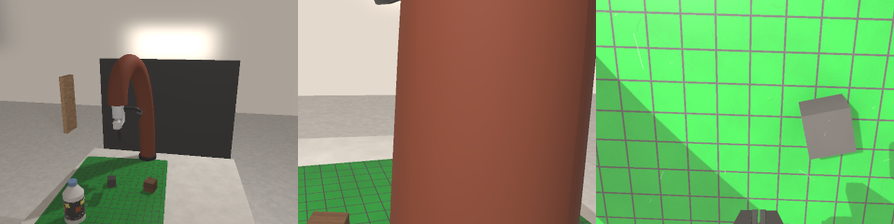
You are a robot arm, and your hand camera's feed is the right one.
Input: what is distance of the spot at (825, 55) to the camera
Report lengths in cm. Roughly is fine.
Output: 28 cm.
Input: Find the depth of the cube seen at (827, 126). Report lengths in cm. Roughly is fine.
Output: 26 cm, roughly.
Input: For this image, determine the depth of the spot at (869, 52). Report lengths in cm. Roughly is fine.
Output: It's roughly 28 cm from the lens.
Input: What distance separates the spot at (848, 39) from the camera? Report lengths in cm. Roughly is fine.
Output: The depth is 27 cm.
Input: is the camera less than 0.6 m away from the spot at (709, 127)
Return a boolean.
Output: True
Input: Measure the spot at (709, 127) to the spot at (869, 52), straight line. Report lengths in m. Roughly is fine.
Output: They're about 0.14 m apart.
